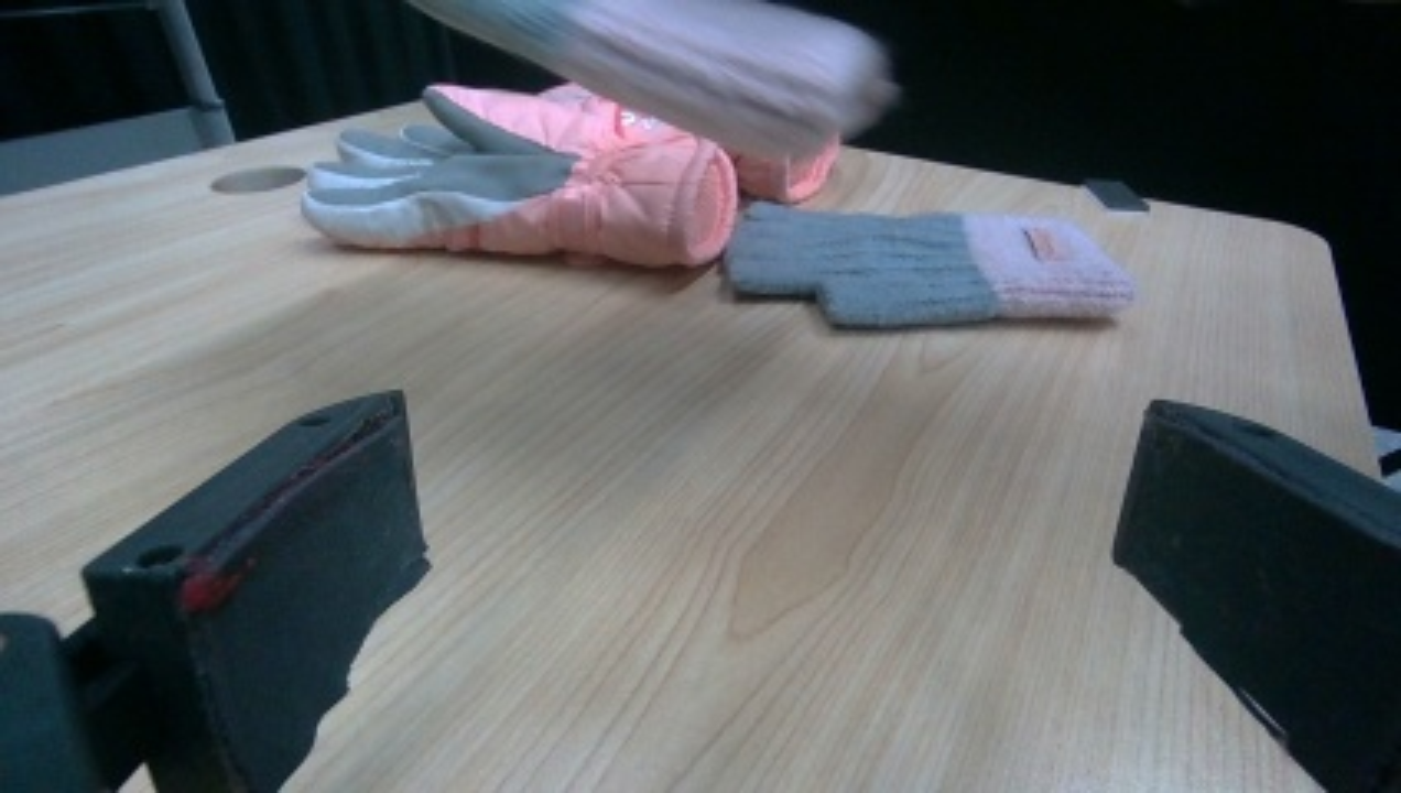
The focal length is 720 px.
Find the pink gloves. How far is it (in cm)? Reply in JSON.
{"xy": [579, 183], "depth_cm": 29.7}
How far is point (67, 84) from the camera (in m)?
1.254
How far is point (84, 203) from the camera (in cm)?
37.4
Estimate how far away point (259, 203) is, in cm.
37.6
